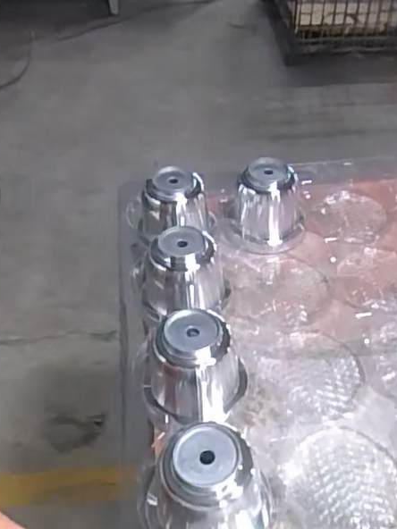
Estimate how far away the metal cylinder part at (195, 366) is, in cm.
46.4
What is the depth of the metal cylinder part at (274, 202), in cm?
63.2
